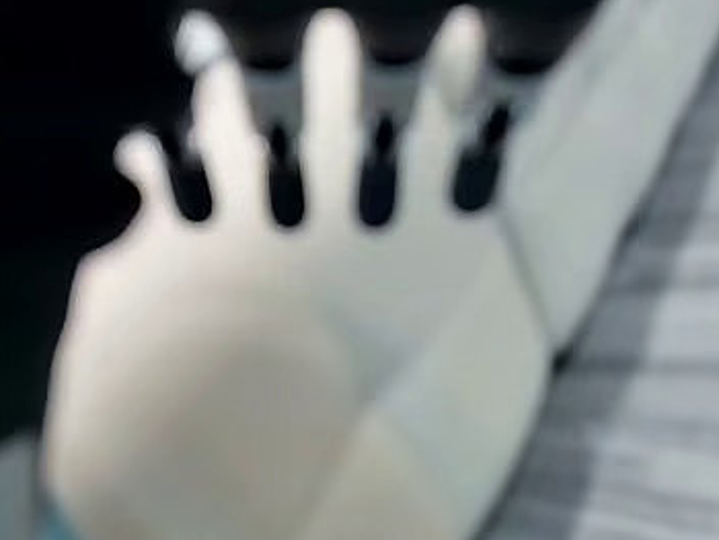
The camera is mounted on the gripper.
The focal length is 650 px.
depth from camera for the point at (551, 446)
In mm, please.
671 mm.
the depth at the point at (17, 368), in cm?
8 cm.
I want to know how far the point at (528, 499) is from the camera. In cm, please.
63 cm.
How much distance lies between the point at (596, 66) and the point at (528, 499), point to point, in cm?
44 cm.
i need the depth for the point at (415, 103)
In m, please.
0.13 m.
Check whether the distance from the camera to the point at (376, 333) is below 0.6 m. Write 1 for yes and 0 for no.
1
